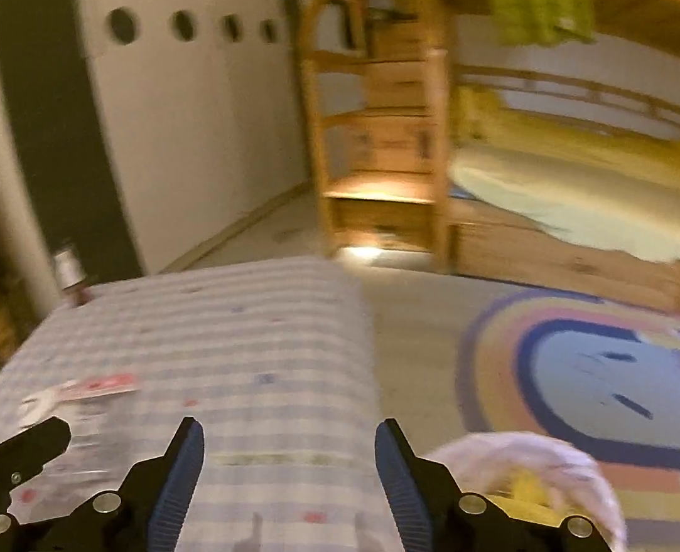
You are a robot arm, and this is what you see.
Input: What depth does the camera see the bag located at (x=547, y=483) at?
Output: 392 mm
